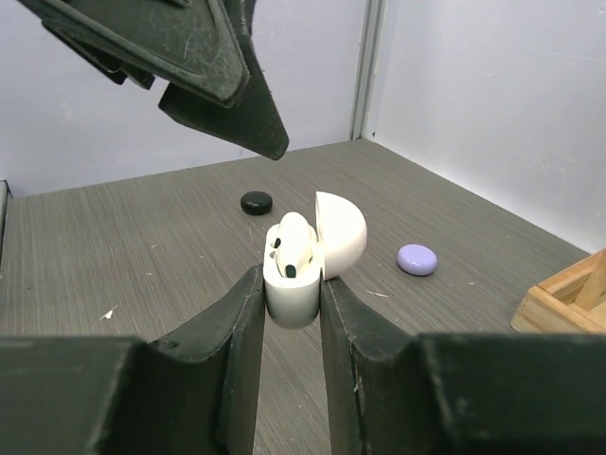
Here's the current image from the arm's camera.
<question>depth of point [475, 371]</question>
<answer>32 millimetres.</answer>
<question>Which is nearer in depth, point [101, 89] or point [600, 266]?</question>
<answer>Point [600, 266].</answer>
<question>Let me know the depth of point [102, 102].</question>
<answer>610 millimetres.</answer>
<question>Which is at a greater distance from the camera, point [517, 95] or point [517, 270]?</question>
<answer>Point [517, 95].</answer>
<question>Estimate, in the real 3D scene, the distance from point [101, 89] to point [600, 266].</question>
<answer>728 millimetres.</answer>
<question>Point [536, 150] is how far from the camera?</question>
<answer>585 millimetres.</answer>
<question>Distance, point [536, 150] to point [475, 371]?</question>
<answer>677 millimetres.</answer>
